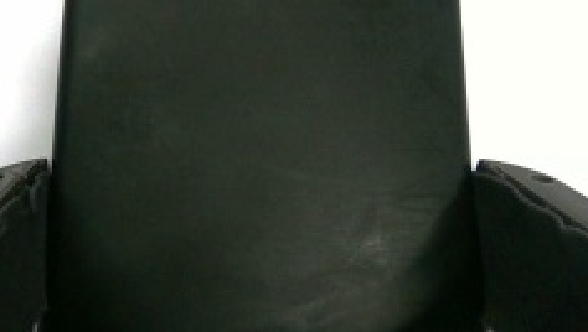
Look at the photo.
The distance between the camera and the black case at (x=259, y=63) comes out to 89 millimeters.
In camera coordinates, the surface at (x=251, y=189) has a depth of 85 millimeters.
Between the black case at (x=259, y=63) and the surface at (x=269, y=75), the distance is 3 millimeters.
Along the camera's viewing axis, the surface at (x=234, y=38) is 89 millimeters out.
The camera is separated from the surface at (x=78, y=16) by 87 millimeters.
The actual distance between the surface at (x=561, y=157) and the surface at (x=78, y=16) is close to 106 millimeters.
